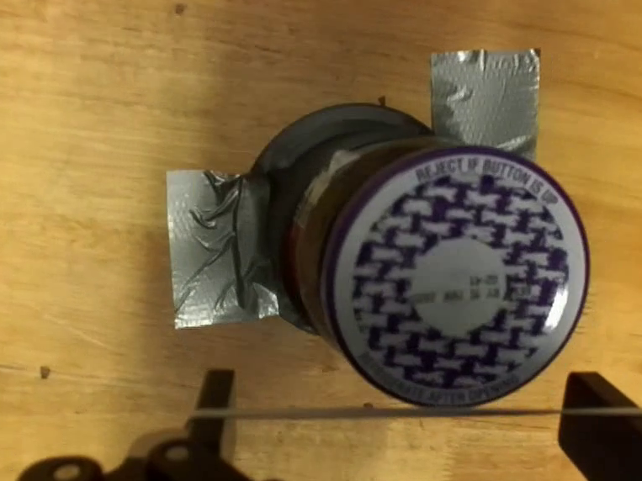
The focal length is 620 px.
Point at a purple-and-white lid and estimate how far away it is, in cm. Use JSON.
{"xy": [455, 261], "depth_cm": 14.8}
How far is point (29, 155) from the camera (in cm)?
26.2
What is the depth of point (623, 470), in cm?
13.2
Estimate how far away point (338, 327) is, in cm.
15.0
